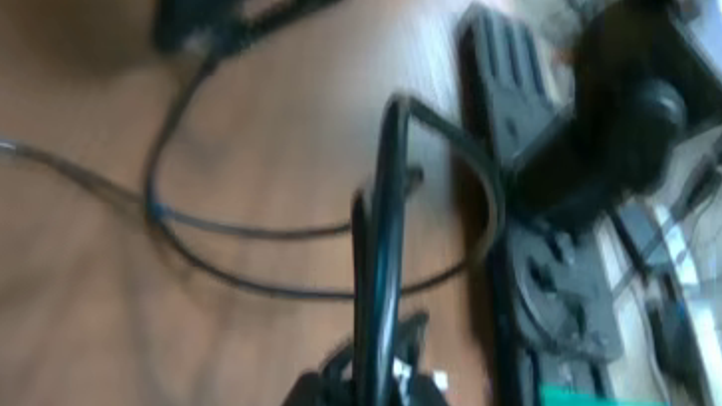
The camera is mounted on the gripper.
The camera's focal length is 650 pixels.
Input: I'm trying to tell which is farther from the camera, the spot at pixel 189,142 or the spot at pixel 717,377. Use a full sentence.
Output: Between the spot at pixel 189,142 and the spot at pixel 717,377, the object deeper in the scene is the spot at pixel 717,377.
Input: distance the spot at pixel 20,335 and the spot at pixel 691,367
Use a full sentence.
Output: Measured in 3D, the distance from the spot at pixel 20,335 to the spot at pixel 691,367 is 1.702 metres.
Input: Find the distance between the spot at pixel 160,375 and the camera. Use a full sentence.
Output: In camera coordinates, the spot at pixel 160,375 has a depth of 0.274 metres.
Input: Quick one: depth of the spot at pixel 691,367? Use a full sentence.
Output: Looking through the camera, the spot at pixel 691,367 is about 1.615 metres away.
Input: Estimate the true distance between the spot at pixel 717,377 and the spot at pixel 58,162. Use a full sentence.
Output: Measured point to point, the spot at pixel 717,377 and the spot at pixel 58,162 are 1.732 metres apart.
